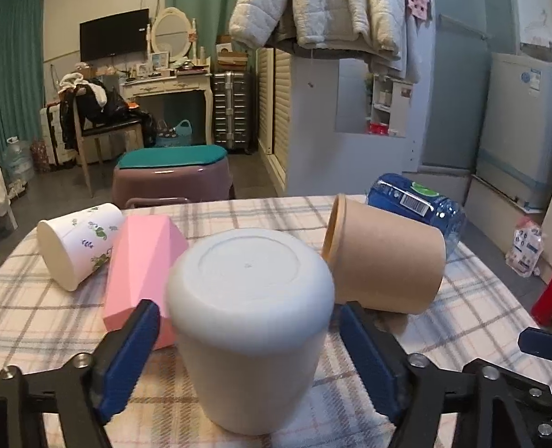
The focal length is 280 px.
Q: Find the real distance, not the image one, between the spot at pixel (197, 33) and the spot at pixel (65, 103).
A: 137.8 centimeters
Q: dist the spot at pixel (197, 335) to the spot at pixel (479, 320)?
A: 24.9 centimeters
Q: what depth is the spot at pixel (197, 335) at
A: 8.5 centimeters
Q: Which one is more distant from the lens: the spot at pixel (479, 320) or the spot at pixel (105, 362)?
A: The spot at pixel (479, 320)
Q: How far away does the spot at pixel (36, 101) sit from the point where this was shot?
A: 198.6 centimeters
